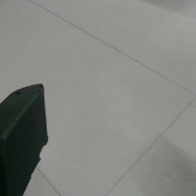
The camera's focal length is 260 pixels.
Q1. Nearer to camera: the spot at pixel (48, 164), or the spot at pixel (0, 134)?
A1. the spot at pixel (0, 134)

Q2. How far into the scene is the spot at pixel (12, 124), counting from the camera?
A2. 7.5 centimeters

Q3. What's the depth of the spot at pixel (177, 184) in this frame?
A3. 12.7 centimeters

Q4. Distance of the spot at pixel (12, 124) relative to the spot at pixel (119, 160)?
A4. 8.0 centimeters

